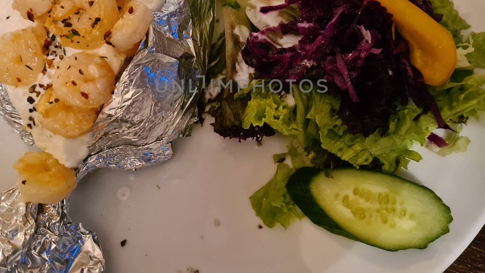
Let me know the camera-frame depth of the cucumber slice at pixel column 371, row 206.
19.3 centimetres.
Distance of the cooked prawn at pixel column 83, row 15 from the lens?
17.3 centimetres.
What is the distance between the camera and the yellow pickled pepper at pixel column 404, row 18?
19.5 centimetres.
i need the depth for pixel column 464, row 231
19.0 centimetres.
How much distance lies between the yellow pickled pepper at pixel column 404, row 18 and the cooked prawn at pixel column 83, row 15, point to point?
13.9 centimetres.
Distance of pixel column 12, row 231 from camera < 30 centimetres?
Yes.
